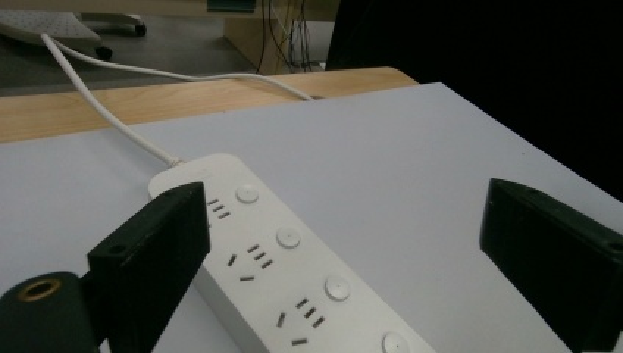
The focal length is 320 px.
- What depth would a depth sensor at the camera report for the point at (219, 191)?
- roughly 20.6 cm
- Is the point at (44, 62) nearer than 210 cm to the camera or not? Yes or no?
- yes
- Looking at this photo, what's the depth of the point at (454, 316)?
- roughly 22.0 cm
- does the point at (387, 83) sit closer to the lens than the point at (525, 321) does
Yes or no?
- no
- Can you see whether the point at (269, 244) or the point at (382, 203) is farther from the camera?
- the point at (382, 203)
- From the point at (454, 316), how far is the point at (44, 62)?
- roughly 175.4 cm
